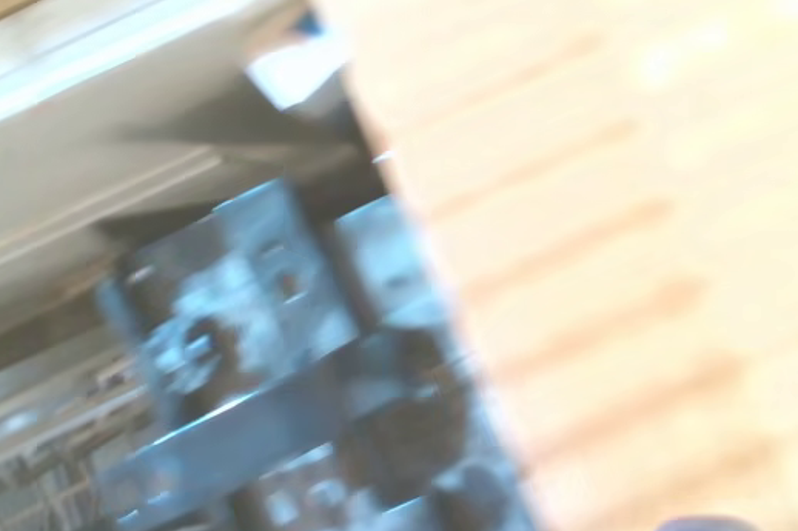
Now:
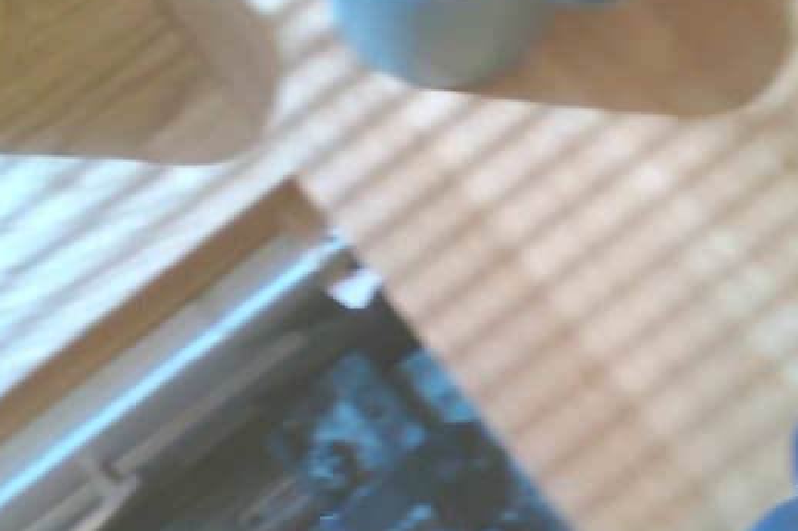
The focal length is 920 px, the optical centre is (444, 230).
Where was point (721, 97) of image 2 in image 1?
out of view
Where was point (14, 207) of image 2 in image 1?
out of view
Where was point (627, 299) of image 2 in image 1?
[740, 180]
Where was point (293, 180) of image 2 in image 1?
out of view
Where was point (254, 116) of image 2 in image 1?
out of view
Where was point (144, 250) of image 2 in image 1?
out of view
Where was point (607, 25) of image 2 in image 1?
out of view
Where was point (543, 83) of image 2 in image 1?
out of view
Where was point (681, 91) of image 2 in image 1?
out of view
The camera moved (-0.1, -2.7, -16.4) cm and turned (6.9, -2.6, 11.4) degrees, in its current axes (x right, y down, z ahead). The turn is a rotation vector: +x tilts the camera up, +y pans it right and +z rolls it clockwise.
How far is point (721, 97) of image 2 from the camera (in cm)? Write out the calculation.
In image 1: out of view, so can't triangulate
Depth by eye ≈ 36.0 cm
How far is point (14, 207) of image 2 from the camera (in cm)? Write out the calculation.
In image 1: out of view, so can't triangulate
Depth by eye ≈ 35.8 cm
